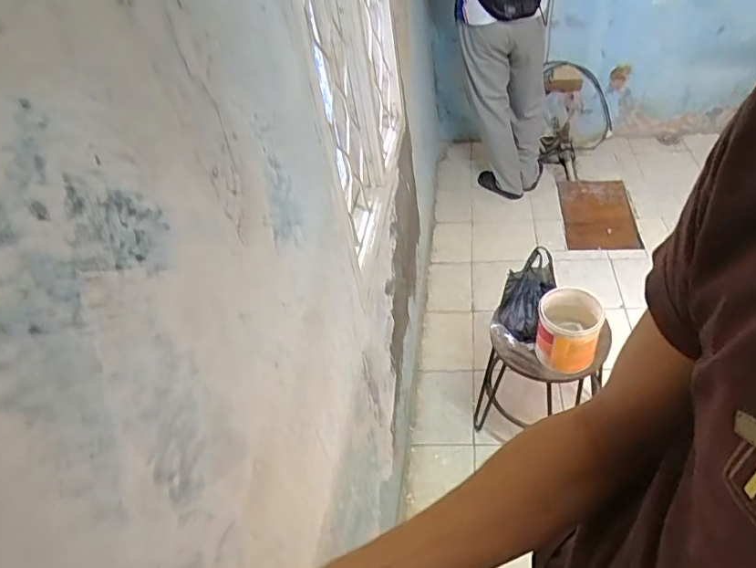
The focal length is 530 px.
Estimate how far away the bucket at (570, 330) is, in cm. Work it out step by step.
Endpoints: (568, 286), (568, 374)
Actual span ≈ 22.3 cm
Apparent span = 374 − 286 = 88 px
Distance = focal length × actual span / apparent span = 530 × 22.3 / 88 = 134.3 cm
